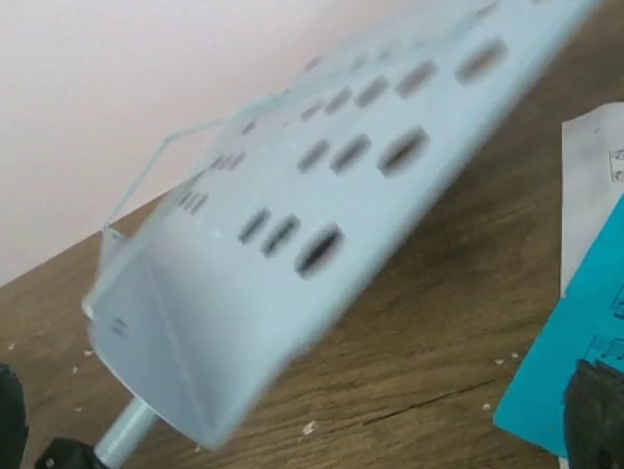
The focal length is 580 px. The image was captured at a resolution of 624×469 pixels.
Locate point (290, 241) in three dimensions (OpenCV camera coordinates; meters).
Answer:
(-0.008, 0.002, 0.218)

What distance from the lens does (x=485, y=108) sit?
0.179 metres

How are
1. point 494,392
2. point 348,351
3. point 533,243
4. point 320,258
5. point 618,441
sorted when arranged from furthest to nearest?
point 348,351, point 533,243, point 494,392, point 320,258, point 618,441

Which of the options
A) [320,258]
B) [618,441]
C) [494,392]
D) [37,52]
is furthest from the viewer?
[37,52]

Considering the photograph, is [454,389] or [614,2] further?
[614,2]

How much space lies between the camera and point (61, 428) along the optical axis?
504 mm

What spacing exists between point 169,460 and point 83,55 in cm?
43.9

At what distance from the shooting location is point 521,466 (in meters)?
0.268

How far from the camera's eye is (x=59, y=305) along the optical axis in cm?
68.3

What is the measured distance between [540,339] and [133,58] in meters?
0.510

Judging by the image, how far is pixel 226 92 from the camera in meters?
0.639

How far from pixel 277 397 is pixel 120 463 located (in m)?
0.105

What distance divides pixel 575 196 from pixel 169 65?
447mm

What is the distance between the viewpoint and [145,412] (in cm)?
32.4

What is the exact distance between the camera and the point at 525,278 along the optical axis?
333 mm

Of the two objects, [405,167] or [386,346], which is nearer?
[405,167]

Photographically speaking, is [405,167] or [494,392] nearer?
[405,167]

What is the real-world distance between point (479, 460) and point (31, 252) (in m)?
0.727

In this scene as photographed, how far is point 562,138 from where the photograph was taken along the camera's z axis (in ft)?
1.255

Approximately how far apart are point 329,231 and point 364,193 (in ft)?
0.060

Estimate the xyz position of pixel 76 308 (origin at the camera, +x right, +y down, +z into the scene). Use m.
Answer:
(-0.270, 0.084, 0.655)

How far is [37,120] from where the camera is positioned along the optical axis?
670 mm

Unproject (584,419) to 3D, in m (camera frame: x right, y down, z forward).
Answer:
(0.042, 0.028, 0.093)
